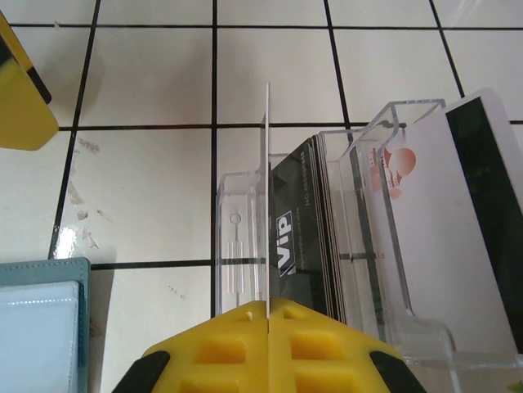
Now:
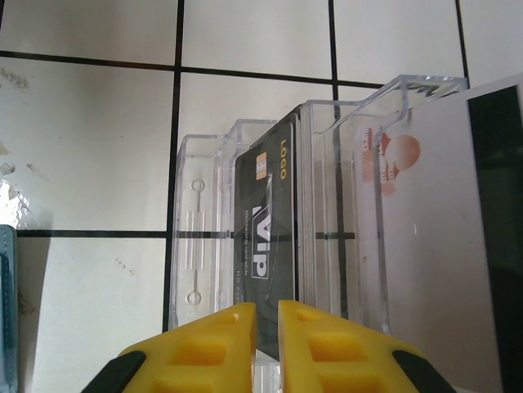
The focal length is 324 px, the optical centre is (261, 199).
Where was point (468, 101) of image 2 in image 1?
[446, 114]
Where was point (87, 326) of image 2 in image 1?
[145, 347]
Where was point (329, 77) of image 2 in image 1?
[342, 120]
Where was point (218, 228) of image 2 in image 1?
[255, 255]
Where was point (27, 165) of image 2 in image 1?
[97, 211]
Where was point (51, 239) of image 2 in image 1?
[115, 271]
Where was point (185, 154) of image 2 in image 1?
[224, 191]
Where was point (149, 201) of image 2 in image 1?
[195, 234]
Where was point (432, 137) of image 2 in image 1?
[424, 146]
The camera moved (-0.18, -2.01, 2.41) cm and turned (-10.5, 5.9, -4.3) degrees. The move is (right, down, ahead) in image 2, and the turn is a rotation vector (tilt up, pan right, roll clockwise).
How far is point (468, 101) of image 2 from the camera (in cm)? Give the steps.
Match in image 1: (446, 114)
Lens distortion: small
With the camera's turn undone = (446, 114) rotated by (10.5, -5.9, 4.3) degrees = (422, 67)
Shift in x = 422 - 468 = -46 px
Pixels from centre = 422 - 261 = 161 px
Depth = (focal length * move right - pixels from centre * move ahead) / shift = (324 * (-0.18) - 161 * 2.41) / (-46) = (-58.32 - 388.01) / (-46) = -446.33 / (-46) = 9.7 cm
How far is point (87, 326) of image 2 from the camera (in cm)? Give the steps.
Match in image 1: (145, 347)
Lens distortion: small
With the camera's turn undone = (145, 347) rotated by (10.5, -5.9, 4.3) degrees = (106, 275)
Shift in y = 275 - 326 = -51 px
Pixels from centre = 275 - 199 = 76 px
Depth = (focal length * move down - pixels from centre * move ahead) / shift = (324 * (-2.01) - 76 * 2.41) / (-51) = (-651.24 - 183.16) / (-51) = -834.4 / (-51) = 16.4 cm
